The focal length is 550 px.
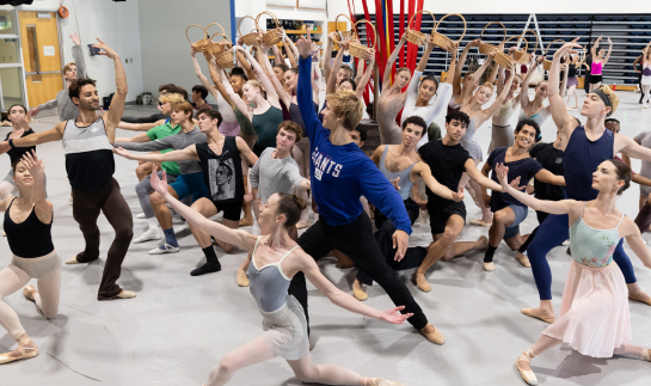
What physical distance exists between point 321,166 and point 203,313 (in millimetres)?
1431

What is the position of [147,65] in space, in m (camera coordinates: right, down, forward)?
(-4.72, -3.39, 14.54)

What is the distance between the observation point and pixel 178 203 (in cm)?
292

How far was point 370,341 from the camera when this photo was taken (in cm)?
358

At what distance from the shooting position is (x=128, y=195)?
6.75 m

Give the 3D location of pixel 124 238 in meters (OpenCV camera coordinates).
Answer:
(-1.48, 0.33, 4.06)

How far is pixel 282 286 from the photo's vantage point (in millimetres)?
2705

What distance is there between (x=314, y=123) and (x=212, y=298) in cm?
157

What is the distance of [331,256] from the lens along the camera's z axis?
4.90m

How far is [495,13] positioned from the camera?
61.6ft

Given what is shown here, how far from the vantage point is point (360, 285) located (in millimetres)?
4266

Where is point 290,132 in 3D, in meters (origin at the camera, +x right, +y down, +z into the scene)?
(-0.25, -0.44, 4.00)

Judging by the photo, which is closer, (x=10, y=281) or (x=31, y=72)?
(x=10, y=281)

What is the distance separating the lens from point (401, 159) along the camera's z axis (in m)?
4.38

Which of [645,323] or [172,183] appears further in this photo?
[172,183]

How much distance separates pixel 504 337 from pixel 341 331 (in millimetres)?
1068

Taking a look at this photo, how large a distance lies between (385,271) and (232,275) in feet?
5.24

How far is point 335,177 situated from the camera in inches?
129

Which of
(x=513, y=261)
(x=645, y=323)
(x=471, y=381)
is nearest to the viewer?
(x=471, y=381)

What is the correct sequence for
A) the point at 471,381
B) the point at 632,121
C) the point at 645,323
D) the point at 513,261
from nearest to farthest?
the point at 471,381
the point at 645,323
the point at 513,261
the point at 632,121

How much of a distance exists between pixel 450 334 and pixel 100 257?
119 inches

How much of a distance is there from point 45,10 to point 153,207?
9.34 m
